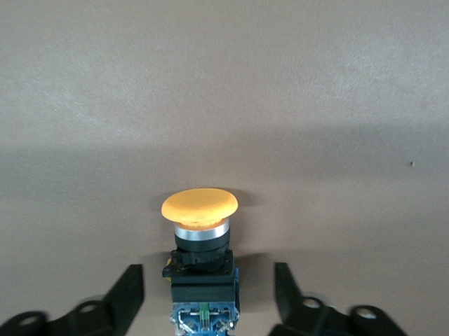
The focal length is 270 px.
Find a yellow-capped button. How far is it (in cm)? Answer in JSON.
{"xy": [198, 208], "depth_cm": 13.6}
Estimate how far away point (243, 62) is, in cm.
14.6
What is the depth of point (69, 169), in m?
0.158
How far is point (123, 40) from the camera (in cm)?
14.6
